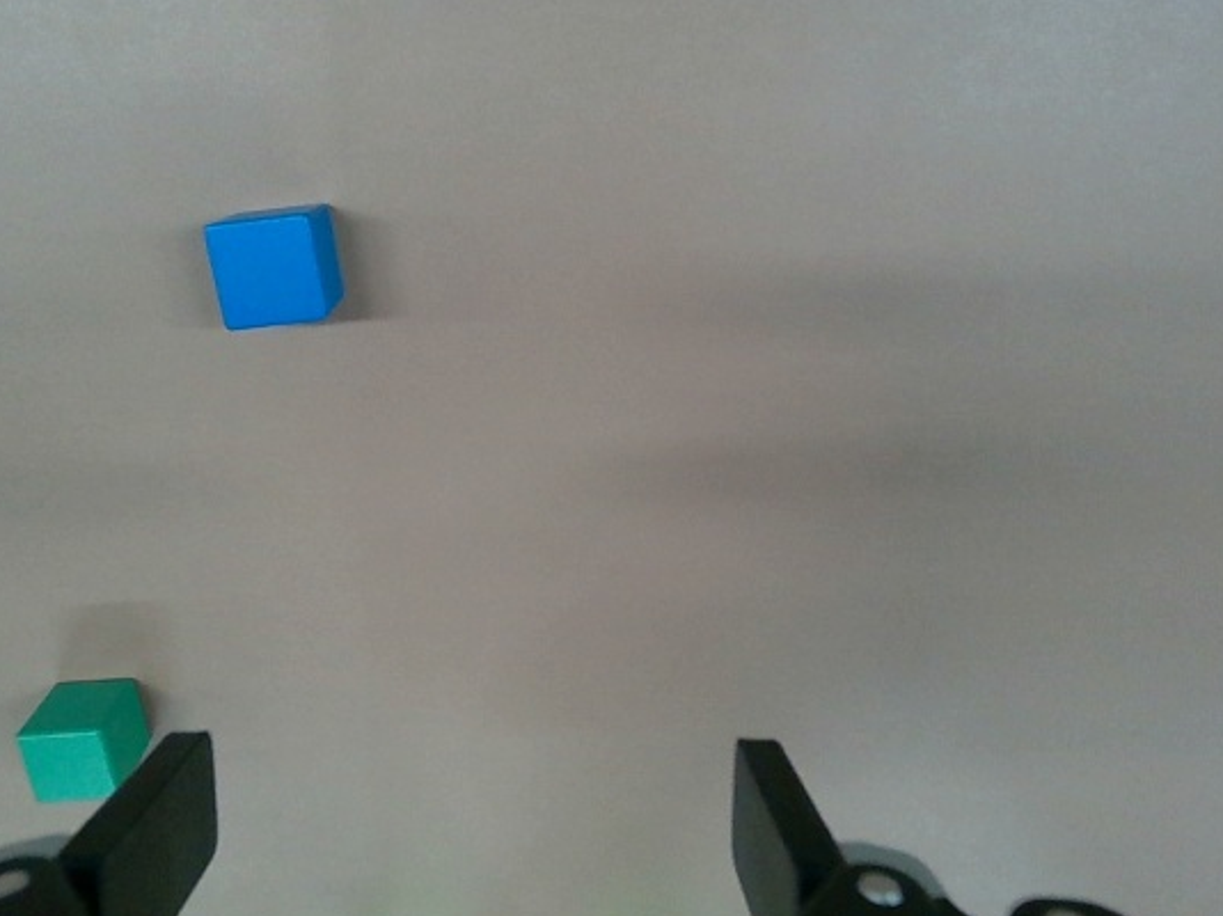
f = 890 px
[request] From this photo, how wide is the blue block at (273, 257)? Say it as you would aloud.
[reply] fifty-eight millimetres
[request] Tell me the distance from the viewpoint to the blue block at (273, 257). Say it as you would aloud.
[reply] four hundred one millimetres
